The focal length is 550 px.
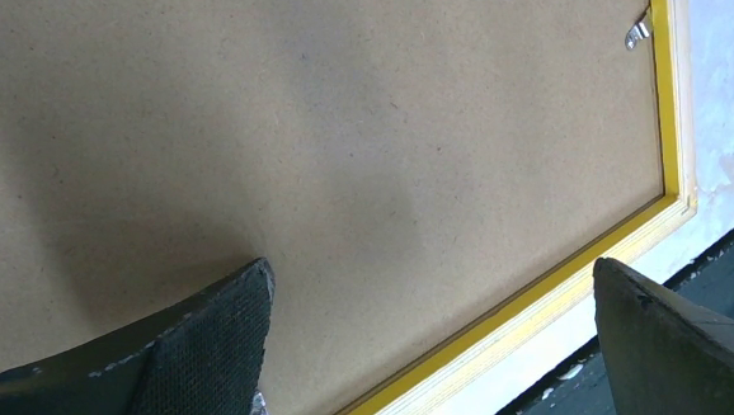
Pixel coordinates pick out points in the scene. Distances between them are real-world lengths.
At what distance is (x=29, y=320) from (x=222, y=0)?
90 millimetres

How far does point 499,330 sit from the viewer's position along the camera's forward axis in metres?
0.206

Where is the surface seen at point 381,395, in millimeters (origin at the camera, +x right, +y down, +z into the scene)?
(5, 64, 187)

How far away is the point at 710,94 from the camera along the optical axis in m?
0.268

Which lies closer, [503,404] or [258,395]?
[258,395]

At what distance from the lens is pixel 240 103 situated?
6.01 inches

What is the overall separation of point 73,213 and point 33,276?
0.055 feet

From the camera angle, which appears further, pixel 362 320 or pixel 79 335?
pixel 362 320

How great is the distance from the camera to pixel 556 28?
200mm

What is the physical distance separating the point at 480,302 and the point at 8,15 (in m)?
0.161

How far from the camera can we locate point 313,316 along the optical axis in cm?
17.2

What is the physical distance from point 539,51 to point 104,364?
17.1cm

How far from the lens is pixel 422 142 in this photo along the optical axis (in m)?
0.175

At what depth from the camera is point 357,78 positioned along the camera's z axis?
0.159 m

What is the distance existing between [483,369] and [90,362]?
16.1cm

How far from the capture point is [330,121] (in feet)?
0.543

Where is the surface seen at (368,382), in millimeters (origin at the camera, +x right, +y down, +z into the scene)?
(1, 59, 185)

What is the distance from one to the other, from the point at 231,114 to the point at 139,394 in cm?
8.5

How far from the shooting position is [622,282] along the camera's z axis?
12.0cm

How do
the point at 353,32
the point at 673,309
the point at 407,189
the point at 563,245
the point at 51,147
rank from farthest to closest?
the point at 563,245 > the point at 407,189 > the point at 353,32 > the point at 51,147 > the point at 673,309

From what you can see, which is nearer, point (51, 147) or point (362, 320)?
point (51, 147)

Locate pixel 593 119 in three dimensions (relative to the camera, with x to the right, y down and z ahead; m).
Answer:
(0.093, -0.036, 0.215)

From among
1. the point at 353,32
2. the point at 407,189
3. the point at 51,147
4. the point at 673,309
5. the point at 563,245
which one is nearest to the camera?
the point at 673,309
